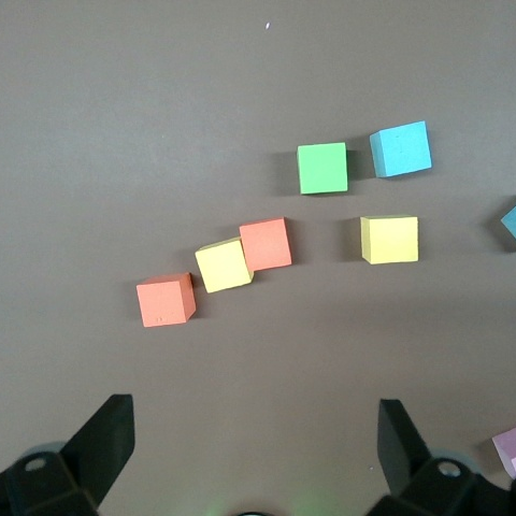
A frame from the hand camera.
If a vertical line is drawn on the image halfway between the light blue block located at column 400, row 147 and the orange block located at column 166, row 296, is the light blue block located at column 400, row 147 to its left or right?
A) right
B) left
A)
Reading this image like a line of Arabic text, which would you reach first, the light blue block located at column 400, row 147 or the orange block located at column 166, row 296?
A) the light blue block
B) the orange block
A)
